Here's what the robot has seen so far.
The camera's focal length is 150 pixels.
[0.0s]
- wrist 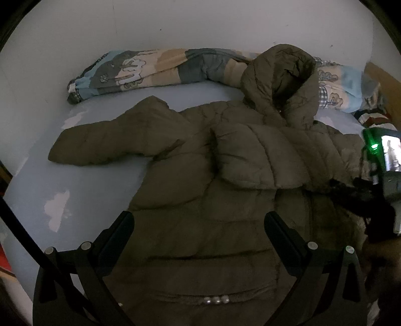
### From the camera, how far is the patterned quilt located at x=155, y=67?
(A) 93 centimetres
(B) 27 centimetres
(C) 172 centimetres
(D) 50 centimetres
(D)

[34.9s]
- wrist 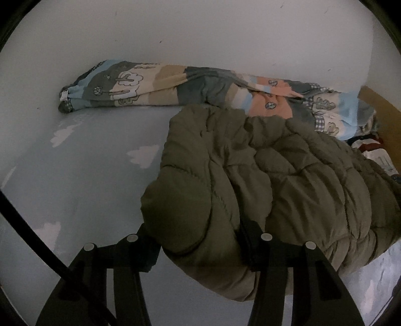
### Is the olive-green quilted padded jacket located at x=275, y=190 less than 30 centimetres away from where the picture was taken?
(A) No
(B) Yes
(B)

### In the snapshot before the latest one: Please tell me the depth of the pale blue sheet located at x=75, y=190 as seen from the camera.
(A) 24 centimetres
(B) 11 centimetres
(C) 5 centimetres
(A)

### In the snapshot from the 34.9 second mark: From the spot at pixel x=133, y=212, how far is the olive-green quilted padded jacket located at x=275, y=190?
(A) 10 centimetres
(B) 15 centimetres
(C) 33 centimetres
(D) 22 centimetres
(D)

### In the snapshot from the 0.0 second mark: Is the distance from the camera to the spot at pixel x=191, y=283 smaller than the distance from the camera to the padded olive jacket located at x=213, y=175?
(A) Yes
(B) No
(A)

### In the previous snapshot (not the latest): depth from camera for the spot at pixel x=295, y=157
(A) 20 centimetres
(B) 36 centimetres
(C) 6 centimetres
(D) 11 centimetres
(A)

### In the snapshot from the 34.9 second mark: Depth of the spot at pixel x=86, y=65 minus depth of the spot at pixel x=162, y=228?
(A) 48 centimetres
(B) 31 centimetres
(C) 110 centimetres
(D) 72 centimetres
(A)

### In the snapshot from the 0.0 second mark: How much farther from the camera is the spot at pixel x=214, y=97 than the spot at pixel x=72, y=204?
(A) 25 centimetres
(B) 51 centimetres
(A)

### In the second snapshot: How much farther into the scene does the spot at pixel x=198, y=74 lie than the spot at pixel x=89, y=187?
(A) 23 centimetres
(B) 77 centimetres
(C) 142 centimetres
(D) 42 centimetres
(A)

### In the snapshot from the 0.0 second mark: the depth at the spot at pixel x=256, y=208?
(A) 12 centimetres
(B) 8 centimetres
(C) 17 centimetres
(C)

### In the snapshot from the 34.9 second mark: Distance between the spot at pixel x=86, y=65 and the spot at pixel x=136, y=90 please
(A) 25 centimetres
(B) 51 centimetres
(B)

